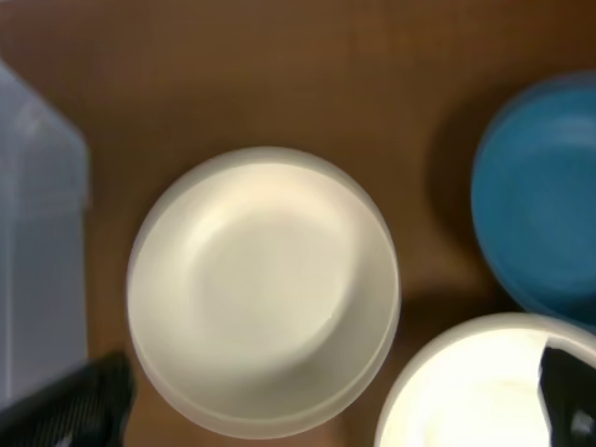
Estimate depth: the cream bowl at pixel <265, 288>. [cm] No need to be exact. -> Depth: 35 cm.
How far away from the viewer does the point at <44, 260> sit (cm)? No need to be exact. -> It's roughly 37 cm from the lens.
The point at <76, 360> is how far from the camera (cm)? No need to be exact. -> 35 cm from the camera.
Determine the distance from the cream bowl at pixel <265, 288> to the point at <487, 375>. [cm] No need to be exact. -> Approximately 19 cm.
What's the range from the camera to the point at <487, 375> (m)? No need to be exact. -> About 0.31 m.
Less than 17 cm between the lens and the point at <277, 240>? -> No
